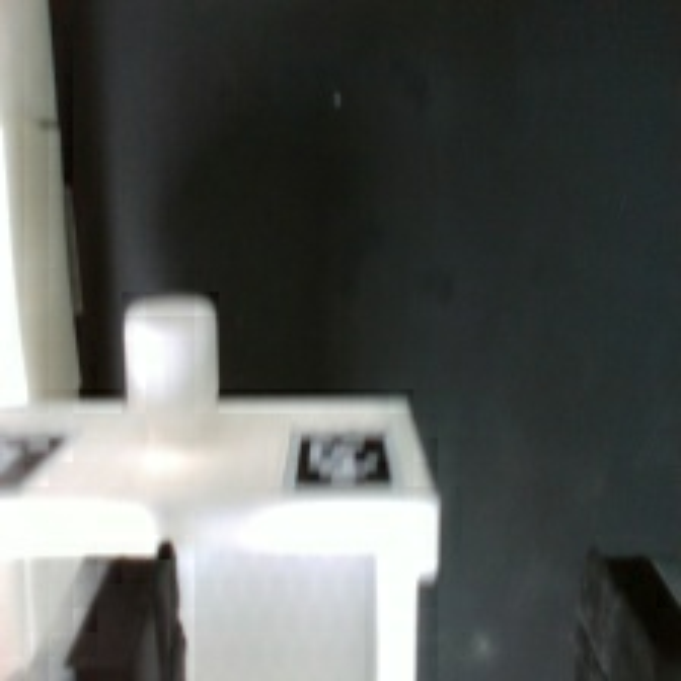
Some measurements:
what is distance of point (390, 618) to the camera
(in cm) About 9.3 centimeters
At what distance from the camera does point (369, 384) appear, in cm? About 18.2 centimeters
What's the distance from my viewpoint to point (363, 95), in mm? About 168 millimeters
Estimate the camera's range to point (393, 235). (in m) About 0.175 meters
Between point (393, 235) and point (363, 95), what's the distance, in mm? About 30 millimeters
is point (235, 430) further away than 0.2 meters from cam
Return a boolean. False
